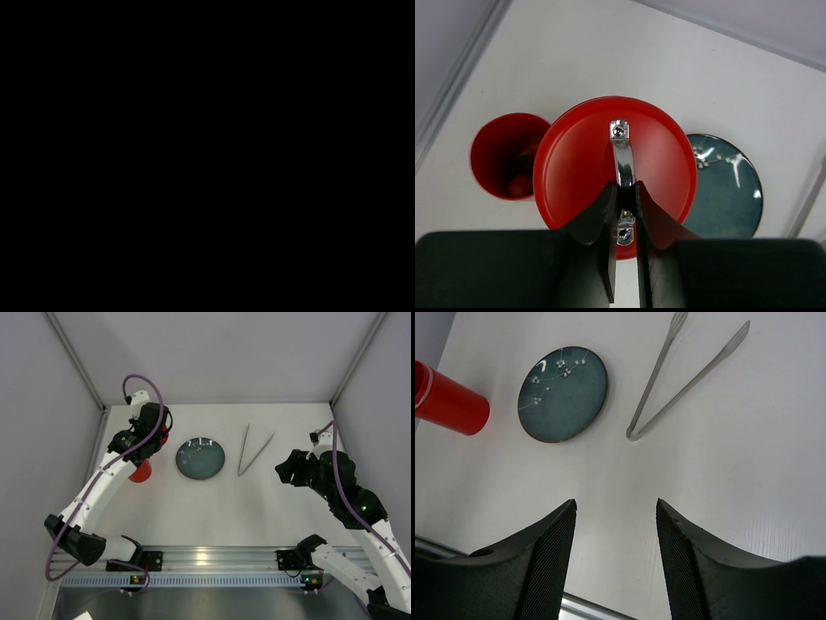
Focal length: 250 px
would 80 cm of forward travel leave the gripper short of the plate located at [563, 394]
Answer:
no
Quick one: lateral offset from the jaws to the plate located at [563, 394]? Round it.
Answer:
left by 12 cm
